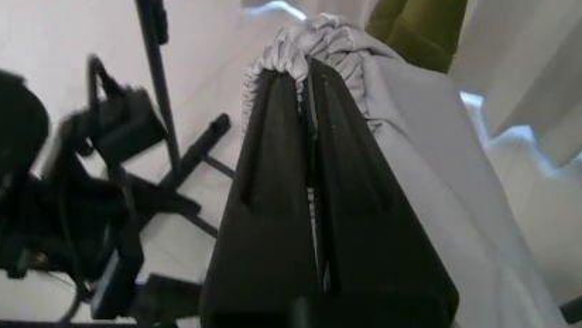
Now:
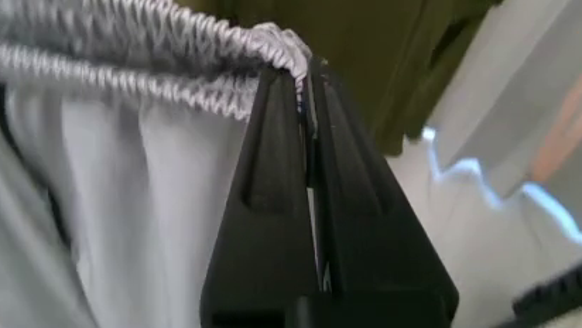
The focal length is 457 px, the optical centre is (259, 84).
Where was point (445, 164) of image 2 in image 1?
[493, 132]
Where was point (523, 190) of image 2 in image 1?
[581, 157]
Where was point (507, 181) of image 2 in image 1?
[564, 148]
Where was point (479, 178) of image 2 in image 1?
[532, 145]
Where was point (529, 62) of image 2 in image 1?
out of view
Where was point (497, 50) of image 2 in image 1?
[552, 5]
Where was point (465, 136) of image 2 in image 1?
[516, 101]
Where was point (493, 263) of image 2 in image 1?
[552, 235]
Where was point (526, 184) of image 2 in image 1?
out of view
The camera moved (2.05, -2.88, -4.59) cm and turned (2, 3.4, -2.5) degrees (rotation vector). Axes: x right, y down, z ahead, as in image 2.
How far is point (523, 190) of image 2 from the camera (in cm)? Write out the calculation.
In image 1: (581, 157)
Lens distortion: too large to triangulate
Estimated depth ≈ 124.1 cm
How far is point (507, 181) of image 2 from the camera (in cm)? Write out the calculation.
In image 1: (564, 148)
Lens distortion: small
Corrected for the turn = (564, 148) rotated by (-2, -3.4, 2.5) degrees = (525, 174)
Disparity in x = 525 − 507 = 18 px
Pixels from centre = 525 − 259 = 266 px
Depth = (focal length × move right − pixels from centre × move ahead) ÷ disparity = (457 × 2.05 − 266 × (-4.59)) ÷ 18 = (936.85 − (-1220.94)) ÷ 18 = 2157.79 ÷ 18 = 119.9 cm
